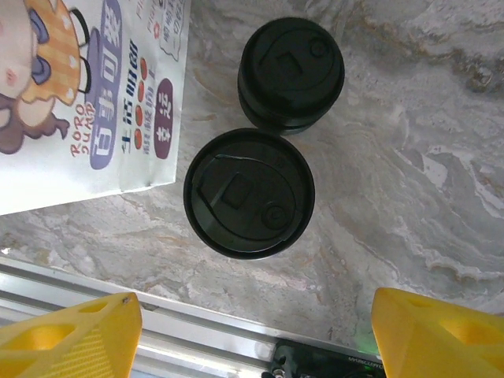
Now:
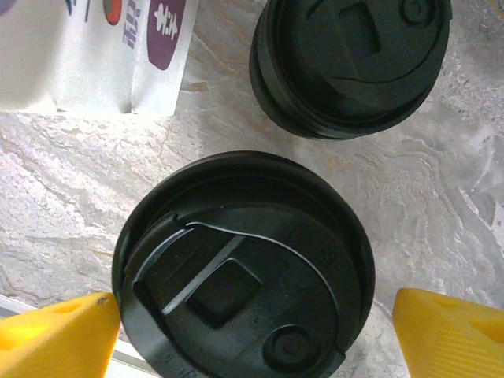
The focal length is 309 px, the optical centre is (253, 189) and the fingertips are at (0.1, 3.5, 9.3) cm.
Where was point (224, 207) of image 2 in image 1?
[230, 145]
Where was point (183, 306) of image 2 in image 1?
[219, 201]
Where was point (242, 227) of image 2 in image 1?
[239, 155]
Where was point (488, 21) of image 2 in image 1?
[378, 44]
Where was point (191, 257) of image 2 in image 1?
[220, 175]
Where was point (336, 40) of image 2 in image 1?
[278, 73]
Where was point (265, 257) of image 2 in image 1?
[253, 169]
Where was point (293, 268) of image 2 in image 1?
[266, 172]
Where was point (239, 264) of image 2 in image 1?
[242, 174]
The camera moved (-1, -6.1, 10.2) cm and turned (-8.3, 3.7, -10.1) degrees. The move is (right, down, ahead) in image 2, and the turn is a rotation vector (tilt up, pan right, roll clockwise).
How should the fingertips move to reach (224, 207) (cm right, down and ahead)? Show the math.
In image 1: (230, 145)
Lens distortion: small
With the camera's turn undone = (230, 145) rotated by (8.3, -3.7, 10.1) degrees = (221, 92)
Disparity in y = 92 − 207 = -115 px
Pixels from centre = 92 − 189 = -97 px
Depth = (focal length × move down − pixels from centre × move ahead) ÷ disparity = (309 × (-6.1) − (-97) × 10.2) ÷ (-115) = (-1884.9 − (-989.4)) ÷ (-115) = -895.5 ÷ (-115) = 7.8 cm
Right of the camera = (x − centre x) × depth ÷ focal length = (224 − 253) × 7.8 ÷ 309 = -0.7 cm
Down from the camera = (y − centre y) × depth ÷ focal length = (207 − 189) × 7.8 ÷ 309 = 0.5 cm
From the fingertips = (right, down, depth) − fingertips = (-0.7, 0.5, 7.8) − (0.1, 3.5, 9.3) = (-0.8, -3.0, -1.5) cm
If I closed now, would that point be between the fingertips? no
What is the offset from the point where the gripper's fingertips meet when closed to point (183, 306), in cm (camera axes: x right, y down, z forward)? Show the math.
In image 1: (219, 201)
Lens distortion: small
With the camera's turn undone = (219, 201) rotated by (8.3, -3.7, 10.1) degrees = (201, 148)
Disparity in y = 148 − 306 = -158 px
Pixels from centre = 148 − 189 = -41 px
Depth = (focal length × move down − pixels from centre × move ahead) ÷ disparity = (309 × (-6.1) − (-41) × 10.2) ÷ (-158) = (-1884.9 − (-418.2)) ÷ (-158) = -1466.7 ÷ (-158) = 9.3 cm
Right of the camera = (x − centre x) × depth ÷ focal length = (183 − 253) × 9.3 ÷ 309 = -2.1 cm
Down from the camera = (y − centre y) × depth ÷ focal length = (306 − 189) × 9.3 ÷ 309 = 3.5 cm
From the fingertips = (right, down, depth) − fingertips = (-2.1, 3.5, 9.3) − (0.1, 3.5, 9.3) = (-2.2, 0.0, 0.0) cm
If I closed now, would that point be between the fingertips? maybe
